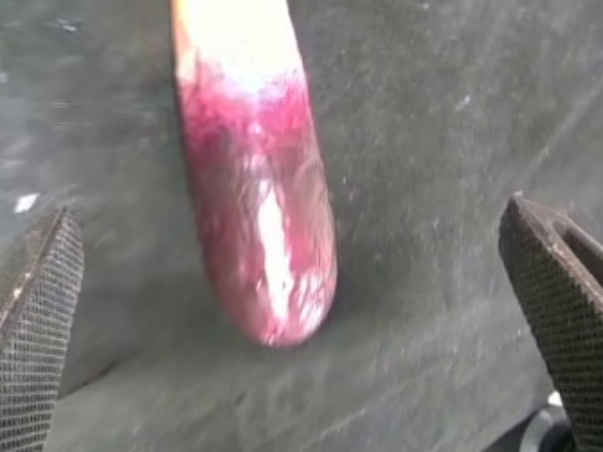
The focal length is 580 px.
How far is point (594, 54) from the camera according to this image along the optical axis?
334mm

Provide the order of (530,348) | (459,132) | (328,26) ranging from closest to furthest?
(328,26) < (459,132) < (530,348)

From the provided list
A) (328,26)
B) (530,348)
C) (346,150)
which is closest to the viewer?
(328,26)

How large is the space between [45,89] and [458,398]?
0.318m

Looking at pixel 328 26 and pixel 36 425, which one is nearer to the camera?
pixel 36 425

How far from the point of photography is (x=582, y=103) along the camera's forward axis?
1.132 ft

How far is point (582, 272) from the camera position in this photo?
0.104 m

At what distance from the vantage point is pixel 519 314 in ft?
1.281

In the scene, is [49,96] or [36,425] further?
[49,96]

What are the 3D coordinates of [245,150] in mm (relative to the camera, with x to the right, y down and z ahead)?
(-17, -22, 170)

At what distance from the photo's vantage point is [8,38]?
146 mm

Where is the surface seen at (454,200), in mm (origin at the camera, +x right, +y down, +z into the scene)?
(76, -12, 301)

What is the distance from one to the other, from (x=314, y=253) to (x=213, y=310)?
0.056 meters

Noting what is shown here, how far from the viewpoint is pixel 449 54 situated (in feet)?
0.851

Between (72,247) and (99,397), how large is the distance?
0.368ft

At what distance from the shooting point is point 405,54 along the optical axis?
0.796 feet

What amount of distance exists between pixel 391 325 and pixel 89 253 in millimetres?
173

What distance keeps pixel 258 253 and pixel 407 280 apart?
13.5 centimetres

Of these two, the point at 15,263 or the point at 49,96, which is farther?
the point at 49,96

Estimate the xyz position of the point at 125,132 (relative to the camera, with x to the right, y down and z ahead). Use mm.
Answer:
(-55, -29, 176)

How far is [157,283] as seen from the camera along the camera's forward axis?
0.203 meters

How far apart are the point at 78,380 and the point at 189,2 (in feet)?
0.425

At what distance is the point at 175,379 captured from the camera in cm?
22.3
